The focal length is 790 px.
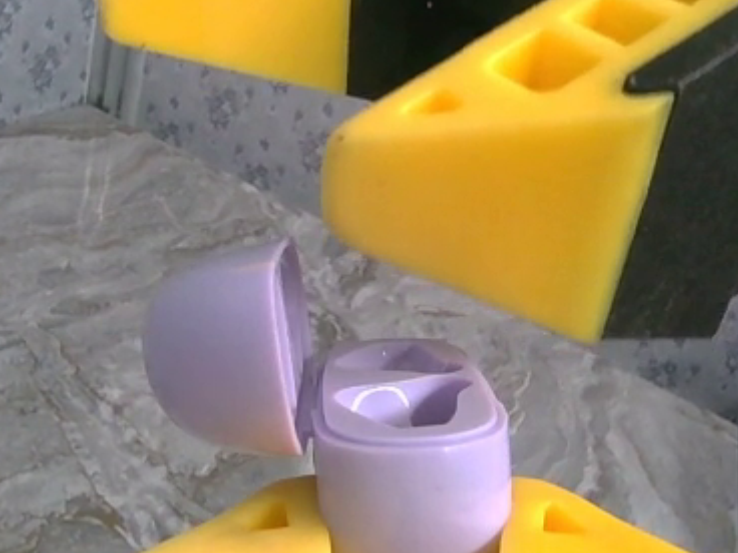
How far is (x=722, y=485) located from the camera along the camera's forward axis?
597 mm

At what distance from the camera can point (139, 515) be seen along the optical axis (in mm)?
431

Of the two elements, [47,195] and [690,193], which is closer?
[690,193]

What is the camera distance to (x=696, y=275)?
108mm

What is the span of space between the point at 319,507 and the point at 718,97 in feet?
0.206

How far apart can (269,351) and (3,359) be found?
471mm

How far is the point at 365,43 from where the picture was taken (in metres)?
0.185

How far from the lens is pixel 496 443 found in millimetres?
77

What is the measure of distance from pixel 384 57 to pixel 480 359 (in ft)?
1.575

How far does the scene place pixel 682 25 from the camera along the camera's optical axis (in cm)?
8.9

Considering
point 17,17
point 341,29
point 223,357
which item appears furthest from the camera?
point 17,17

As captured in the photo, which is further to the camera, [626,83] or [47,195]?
[47,195]

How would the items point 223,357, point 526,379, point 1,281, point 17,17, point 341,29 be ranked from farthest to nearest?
point 17,17 > point 526,379 > point 1,281 > point 341,29 > point 223,357

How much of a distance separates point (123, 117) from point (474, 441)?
2.878ft

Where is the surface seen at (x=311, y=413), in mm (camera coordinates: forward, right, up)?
(82, -6, -14)

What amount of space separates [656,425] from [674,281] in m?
0.581

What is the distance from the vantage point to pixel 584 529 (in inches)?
3.05

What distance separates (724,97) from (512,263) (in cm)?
3.1

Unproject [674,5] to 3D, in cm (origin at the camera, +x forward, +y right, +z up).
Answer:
(9.4, 3.8, 3.3)

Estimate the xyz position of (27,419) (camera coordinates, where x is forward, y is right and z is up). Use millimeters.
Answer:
(463, -196, -82)

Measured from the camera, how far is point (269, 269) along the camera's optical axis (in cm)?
8.2

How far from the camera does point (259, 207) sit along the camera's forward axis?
74.9cm

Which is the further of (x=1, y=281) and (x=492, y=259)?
(x=1, y=281)
